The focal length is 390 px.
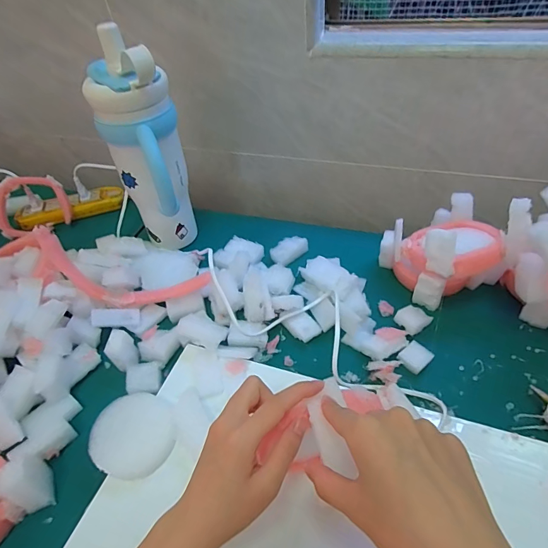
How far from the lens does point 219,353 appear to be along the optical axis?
45.0cm

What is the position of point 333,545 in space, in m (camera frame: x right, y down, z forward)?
(0.047, 0.219, 0.311)

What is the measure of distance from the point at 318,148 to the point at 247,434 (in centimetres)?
54.9

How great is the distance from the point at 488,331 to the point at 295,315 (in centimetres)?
23.2

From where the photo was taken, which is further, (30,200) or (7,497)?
(30,200)

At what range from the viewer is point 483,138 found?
1.915 feet

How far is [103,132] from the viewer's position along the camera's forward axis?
0.48 metres

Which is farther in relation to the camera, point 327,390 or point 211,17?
point 211,17

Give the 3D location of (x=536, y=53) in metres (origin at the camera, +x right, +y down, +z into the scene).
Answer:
(0.336, -0.281, 0.494)

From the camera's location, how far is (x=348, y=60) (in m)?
0.57

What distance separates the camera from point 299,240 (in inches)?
22.70

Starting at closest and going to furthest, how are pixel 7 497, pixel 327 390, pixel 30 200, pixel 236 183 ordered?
pixel 327 390, pixel 7 497, pixel 30 200, pixel 236 183

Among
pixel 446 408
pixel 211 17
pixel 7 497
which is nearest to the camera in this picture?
pixel 7 497

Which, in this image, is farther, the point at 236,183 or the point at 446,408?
the point at 236,183

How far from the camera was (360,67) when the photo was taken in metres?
0.57

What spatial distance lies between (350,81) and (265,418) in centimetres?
51.9

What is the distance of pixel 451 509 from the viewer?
17.4 cm

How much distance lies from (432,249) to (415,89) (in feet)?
0.89

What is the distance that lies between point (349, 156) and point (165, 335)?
44.0 centimetres

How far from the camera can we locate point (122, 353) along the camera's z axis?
1.460 ft

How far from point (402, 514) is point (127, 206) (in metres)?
0.57

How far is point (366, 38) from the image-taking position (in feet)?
1.85

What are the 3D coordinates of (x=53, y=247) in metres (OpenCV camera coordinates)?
(-0.264, -0.031, 0.463)
